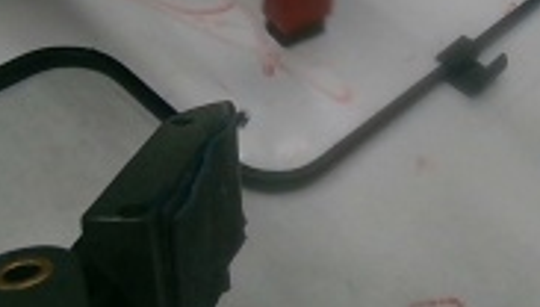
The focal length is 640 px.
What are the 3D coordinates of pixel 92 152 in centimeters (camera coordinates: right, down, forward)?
(-4.6, -0.1, 17.9)

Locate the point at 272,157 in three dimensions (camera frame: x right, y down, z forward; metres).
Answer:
(0.002, 0.001, 0.176)

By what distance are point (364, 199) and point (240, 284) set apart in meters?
0.041

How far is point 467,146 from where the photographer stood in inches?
7.39

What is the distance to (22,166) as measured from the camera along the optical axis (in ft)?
0.575

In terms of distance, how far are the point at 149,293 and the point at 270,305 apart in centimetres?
8.6

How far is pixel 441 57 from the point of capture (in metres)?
0.203

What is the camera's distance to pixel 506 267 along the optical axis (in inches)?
6.39

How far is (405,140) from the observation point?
0.616 ft

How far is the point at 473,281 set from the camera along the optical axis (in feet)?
0.524

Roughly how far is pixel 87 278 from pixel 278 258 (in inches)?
3.66

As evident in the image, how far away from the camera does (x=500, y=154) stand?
186 millimetres

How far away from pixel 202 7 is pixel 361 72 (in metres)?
0.057

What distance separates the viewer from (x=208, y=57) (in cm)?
19.8

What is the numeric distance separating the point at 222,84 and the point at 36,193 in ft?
0.188

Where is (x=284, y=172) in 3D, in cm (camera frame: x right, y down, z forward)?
(0.5, 0.5, 17.2)

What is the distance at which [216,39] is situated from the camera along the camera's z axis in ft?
0.667

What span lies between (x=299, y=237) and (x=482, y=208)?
52mm
